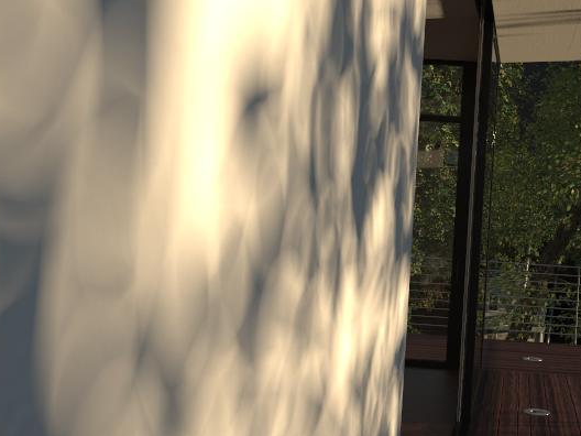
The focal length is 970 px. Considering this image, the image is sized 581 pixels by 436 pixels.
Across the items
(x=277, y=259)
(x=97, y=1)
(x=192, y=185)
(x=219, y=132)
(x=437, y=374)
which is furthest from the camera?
(x=437, y=374)

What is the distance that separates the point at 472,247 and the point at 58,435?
19.1ft

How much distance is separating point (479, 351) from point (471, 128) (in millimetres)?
1837

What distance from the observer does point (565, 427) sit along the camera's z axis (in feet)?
19.0

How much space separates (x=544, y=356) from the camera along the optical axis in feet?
28.0

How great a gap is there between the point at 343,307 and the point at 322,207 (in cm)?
9

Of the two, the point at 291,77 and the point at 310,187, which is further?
the point at 310,187

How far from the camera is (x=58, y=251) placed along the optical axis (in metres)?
0.20

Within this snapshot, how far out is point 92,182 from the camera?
215 mm

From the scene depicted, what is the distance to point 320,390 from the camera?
1.55ft

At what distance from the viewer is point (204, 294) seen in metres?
0.29

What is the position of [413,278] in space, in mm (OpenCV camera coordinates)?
(980, 487, 7830)

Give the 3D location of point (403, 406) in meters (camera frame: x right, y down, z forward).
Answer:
(0.73, 1.22, 6.33)

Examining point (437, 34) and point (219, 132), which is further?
point (437, 34)

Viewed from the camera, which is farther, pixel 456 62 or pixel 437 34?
pixel 456 62

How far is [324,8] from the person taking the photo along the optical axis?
1.39 feet

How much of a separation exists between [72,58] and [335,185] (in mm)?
281

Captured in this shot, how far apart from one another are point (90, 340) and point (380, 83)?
402 mm

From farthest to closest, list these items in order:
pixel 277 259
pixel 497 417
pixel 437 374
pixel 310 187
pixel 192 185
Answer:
pixel 437 374
pixel 497 417
pixel 310 187
pixel 277 259
pixel 192 185

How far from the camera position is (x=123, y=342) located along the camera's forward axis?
0.78 feet

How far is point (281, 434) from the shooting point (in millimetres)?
399

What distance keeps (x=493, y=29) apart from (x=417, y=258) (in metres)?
2.46

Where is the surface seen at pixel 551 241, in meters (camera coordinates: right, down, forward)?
(4.73, 0.45, 17.31)
